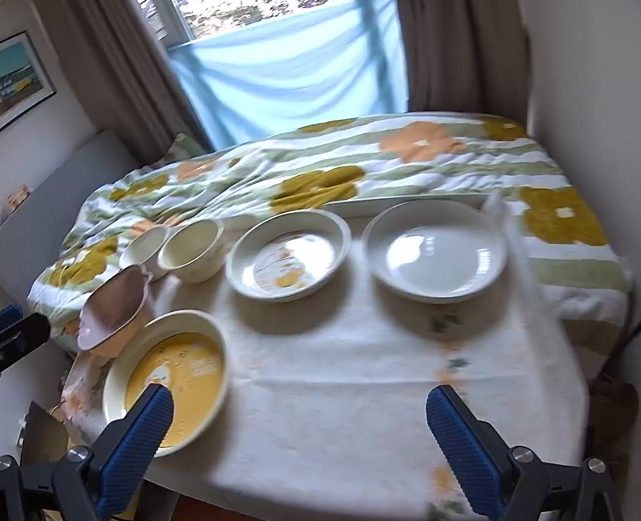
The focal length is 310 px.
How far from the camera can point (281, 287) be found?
0.41 m

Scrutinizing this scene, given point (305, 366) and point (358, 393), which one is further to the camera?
point (305, 366)

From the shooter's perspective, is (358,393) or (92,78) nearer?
(358,393)

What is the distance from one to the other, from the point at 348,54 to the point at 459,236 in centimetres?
129.6

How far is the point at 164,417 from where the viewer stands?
0.09 meters

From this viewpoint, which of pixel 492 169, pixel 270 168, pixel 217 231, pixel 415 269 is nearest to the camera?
pixel 415 269

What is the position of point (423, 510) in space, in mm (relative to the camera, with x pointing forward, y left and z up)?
(182, -91, -199)

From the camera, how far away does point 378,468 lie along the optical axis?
0.721ft

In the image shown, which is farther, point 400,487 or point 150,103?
point 150,103

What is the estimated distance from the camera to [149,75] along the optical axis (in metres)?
1.24

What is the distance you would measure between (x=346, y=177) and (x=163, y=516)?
1315 mm

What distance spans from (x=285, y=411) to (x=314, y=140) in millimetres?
1074

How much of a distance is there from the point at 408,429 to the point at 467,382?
7.4 centimetres

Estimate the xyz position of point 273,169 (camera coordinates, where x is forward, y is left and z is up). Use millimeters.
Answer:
(1095, 165, 338)

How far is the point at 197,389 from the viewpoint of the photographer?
311mm

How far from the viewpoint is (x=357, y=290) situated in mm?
375

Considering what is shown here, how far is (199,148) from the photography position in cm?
159.3

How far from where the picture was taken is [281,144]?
46.12 inches

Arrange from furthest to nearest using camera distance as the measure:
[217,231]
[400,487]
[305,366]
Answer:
[217,231]
[305,366]
[400,487]

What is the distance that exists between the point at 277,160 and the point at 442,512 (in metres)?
1.14

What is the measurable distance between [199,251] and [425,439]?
1.413ft

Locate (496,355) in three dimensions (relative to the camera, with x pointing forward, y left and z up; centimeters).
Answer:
(26.8, -18.0, -8.9)

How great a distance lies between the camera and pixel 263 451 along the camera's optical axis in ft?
0.83
